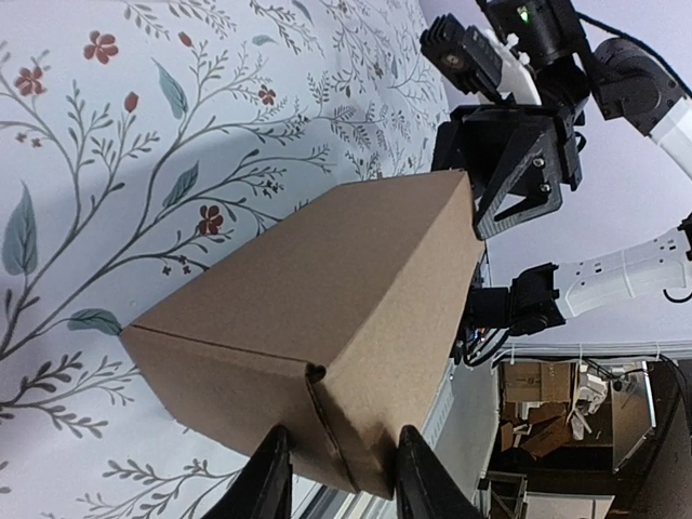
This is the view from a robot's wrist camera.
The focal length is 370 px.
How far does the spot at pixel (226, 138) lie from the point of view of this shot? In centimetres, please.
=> 17.7 cm.
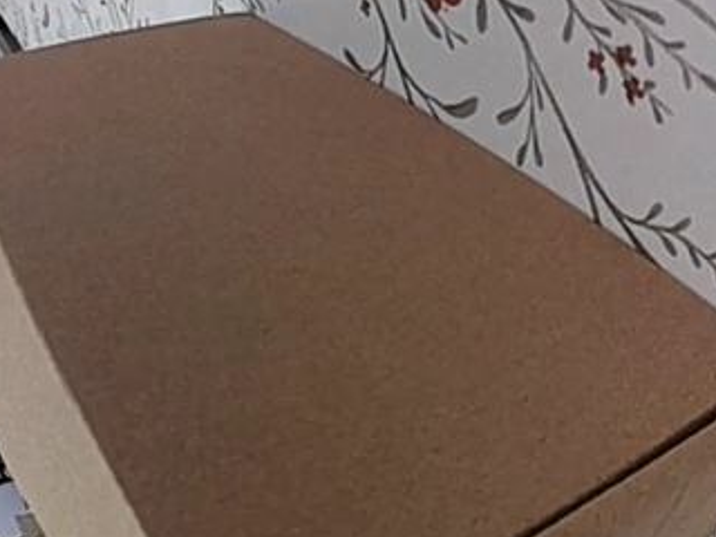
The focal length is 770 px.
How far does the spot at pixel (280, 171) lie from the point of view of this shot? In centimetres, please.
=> 13.5 cm.
